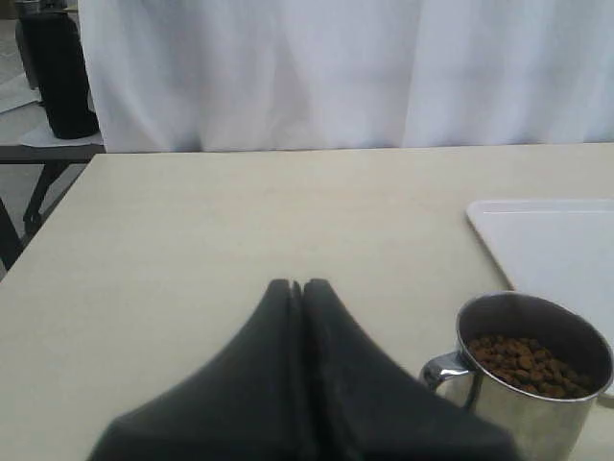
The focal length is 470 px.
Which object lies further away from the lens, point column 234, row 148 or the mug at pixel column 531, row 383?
Point column 234, row 148

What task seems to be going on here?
The robot may be about to pick up the metal mug of brown pellets and pour them out, though it hasn't started yet.

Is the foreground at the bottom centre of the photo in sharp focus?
No, it's blurry.

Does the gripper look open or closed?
Closed, or nearly closed.

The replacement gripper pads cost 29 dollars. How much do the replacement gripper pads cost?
The replacement gripper pads cost 29 dollars.

